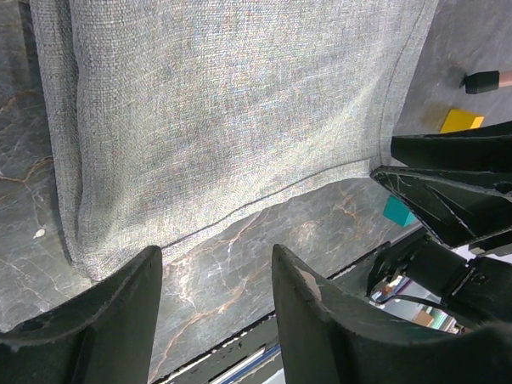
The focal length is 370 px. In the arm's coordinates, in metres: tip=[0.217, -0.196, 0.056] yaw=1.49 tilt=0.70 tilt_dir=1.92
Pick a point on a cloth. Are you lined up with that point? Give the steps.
Cloth: at (225, 101)
Where the gripper would land, going straight down: (167, 208)
Offset right in the image ≈ 0.039 m
Offset up in the image ≈ 0.042 m
Image right, in the arm's axes = (cos(yaw), sin(yaw)) = (cos(1.49), sin(1.49)) = (0.081, 0.997)
Image up, in the arm's axes = (-sin(yaw), cos(yaw)) = (-0.997, 0.081)
Move = offset right * image right + offset up * image up = 0.039 * (0.081, 0.997) + 0.042 * (-0.997, 0.081) = (-0.039, 0.042) m
Target = tip + move = (0.217, -0.196) + (-0.039, 0.042) = (0.178, -0.154) m
Distance to move = sqrt((-0.039)^2 + 0.042^2) = 0.057 m
Lined up (within 0.02 m)? 0.057 >= 0.02, so no
